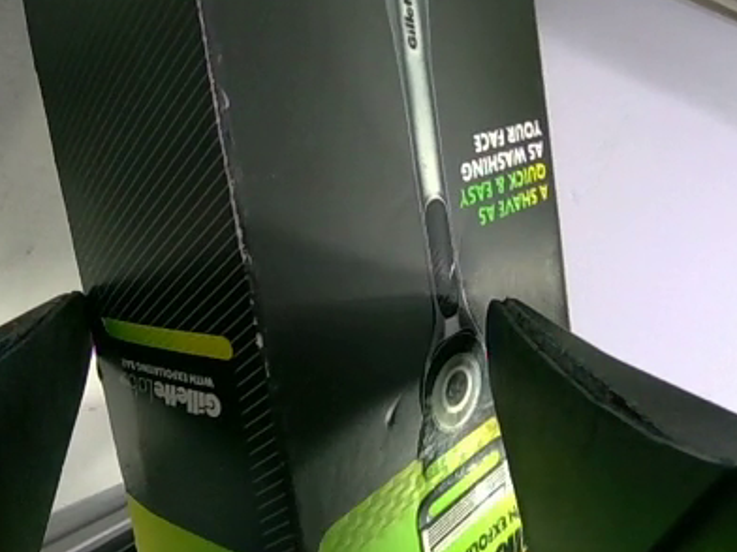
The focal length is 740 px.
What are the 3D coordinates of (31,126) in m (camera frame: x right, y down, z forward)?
(-0.086, -0.038, 0.181)

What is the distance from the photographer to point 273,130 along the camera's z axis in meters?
0.112

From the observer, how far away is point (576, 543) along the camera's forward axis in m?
0.104

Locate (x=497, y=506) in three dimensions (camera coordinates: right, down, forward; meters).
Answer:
(0.027, 0.049, 0.164)

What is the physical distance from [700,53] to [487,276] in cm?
70.8

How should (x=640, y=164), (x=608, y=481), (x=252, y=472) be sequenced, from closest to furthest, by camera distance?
1. (x=608, y=481)
2. (x=252, y=472)
3. (x=640, y=164)

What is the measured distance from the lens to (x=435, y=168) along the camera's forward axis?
142 mm

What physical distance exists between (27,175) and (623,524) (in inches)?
6.55

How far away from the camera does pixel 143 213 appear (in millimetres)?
121

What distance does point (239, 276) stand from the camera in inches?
4.31

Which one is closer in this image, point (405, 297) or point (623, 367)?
point (623, 367)

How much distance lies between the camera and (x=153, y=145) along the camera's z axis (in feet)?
0.378

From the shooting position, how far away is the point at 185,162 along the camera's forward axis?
0.111m

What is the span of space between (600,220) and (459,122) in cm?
64.9

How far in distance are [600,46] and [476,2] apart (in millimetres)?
678

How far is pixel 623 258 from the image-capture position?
75.5 cm

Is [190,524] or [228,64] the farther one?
[190,524]

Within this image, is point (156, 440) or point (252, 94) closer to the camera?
point (252, 94)

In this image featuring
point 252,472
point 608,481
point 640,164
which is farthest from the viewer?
point 640,164

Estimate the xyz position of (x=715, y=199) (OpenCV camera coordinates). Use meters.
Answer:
(0.340, -0.076, 0.745)

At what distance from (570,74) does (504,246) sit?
666mm

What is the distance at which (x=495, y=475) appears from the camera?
163mm
